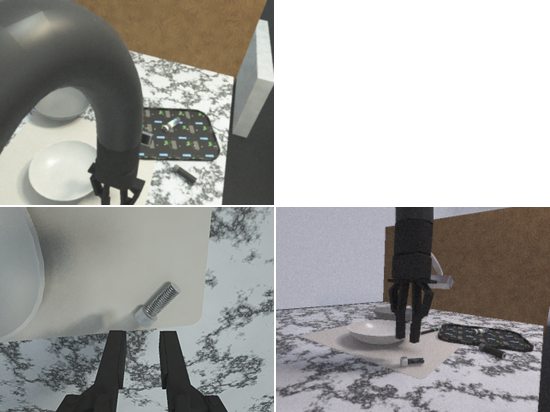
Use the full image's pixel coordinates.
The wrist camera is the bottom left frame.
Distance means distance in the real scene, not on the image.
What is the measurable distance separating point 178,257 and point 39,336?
0.163 metres

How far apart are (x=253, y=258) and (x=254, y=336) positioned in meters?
0.095

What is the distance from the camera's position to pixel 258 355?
23.4 centimetres

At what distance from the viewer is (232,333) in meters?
0.213

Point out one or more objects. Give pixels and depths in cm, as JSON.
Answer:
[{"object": "bolt", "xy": [157, 306], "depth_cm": 17.5}]

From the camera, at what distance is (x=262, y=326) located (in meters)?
0.207

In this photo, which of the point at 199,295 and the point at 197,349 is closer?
the point at 199,295

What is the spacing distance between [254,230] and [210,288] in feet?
0.183

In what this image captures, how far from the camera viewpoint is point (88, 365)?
246 millimetres

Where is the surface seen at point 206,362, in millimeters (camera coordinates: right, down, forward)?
(86, 66, 243)

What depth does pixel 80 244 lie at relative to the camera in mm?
157

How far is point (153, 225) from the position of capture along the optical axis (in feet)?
0.487

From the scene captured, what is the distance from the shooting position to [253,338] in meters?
0.218

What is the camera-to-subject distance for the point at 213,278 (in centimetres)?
17.4

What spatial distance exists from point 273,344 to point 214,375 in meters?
0.079

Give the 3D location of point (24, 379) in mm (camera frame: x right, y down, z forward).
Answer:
(-145, 90, 262)
